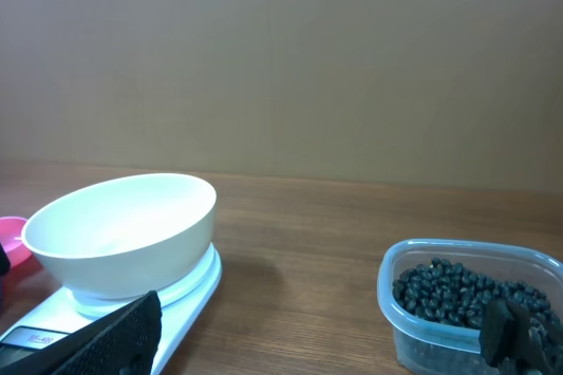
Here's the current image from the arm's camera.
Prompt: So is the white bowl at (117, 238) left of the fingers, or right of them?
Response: Left

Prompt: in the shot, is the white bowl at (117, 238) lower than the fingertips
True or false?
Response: False

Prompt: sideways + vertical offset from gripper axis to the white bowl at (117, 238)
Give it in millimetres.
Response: Left by 240 mm, then down by 140 mm

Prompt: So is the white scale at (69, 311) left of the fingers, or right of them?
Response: Left

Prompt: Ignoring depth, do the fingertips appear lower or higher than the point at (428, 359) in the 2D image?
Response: Higher

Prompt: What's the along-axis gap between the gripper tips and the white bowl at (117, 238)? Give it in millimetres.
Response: About 256 mm

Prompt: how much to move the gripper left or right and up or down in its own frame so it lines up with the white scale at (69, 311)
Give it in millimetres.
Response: Left by 242 mm, then down by 164 mm

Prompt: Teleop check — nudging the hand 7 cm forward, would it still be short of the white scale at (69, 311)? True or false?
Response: True

